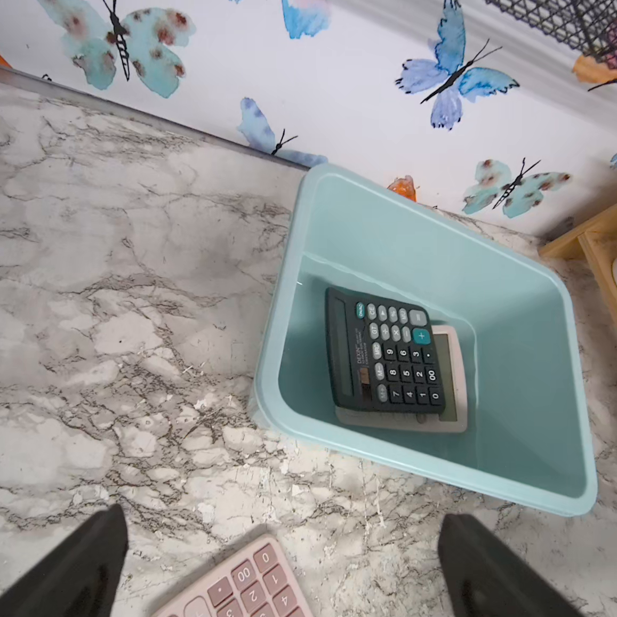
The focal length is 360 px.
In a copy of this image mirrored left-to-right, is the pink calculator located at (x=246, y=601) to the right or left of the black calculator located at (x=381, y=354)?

right

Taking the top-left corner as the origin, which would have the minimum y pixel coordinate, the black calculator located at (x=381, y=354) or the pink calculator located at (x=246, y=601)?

the black calculator

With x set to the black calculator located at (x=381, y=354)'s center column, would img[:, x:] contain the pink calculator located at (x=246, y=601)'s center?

no

